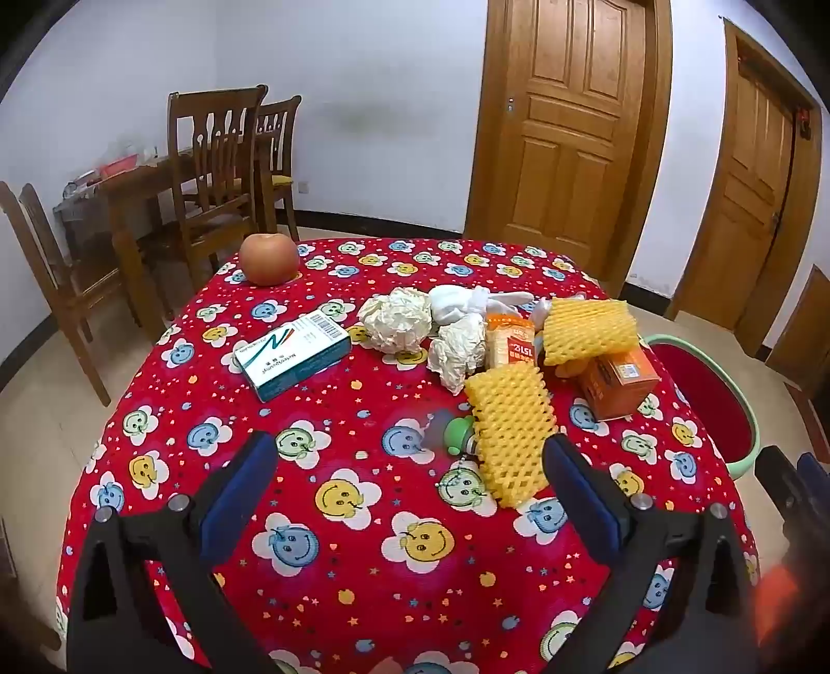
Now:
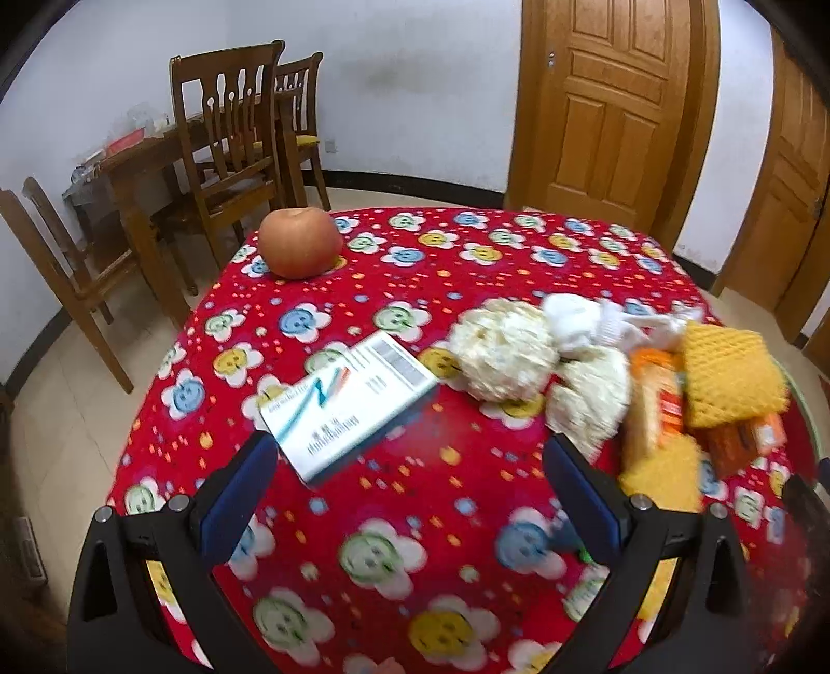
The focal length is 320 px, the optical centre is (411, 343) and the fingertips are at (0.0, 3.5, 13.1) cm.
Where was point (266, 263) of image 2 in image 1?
[244, 274]
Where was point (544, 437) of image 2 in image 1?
[425, 375]
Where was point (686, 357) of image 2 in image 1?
[546, 321]
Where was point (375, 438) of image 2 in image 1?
[306, 370]
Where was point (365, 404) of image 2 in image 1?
[301, 347]
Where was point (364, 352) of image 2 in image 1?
[305, 320]
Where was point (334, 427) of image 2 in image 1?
[280, 359]
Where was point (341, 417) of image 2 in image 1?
[285, 354]
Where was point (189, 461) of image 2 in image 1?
[178, 394]
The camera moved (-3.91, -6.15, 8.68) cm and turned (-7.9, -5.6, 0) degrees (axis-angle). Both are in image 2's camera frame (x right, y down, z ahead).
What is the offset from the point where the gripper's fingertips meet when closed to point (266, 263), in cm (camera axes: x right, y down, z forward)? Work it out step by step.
Match in image 1: (244, 274)
Lens distortion: too large to triangulate
Depth by eye ≈ 25.6 cm
Right of the camera ≈ -12.8 cm
Down from the camera ≈ -7.1 cm
From the fingertips = (right, down, depth) - fingertips = (-12.8, -7.1, 25.6) - (0.0, 3.5, 13.1) = (-12.8, -10.6, 12.5) cm
Between the fingers? no
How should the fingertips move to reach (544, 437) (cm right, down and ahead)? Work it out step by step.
Match in image 1: (425, 375)
Lens distortion: too large to triangulate
Depth by eye ≈ 16.4 cm
Right of the camera ≈ 7.5 cm
Down from the camera ≈ 5.3 cm
From the fingertips = (right, down, depth) - fingertips = (7.5, 5.3, 16.4) - (0.0, 3.5, 13.1) = (7.5, 1.8, 3.3) cm
Between the fingers? no
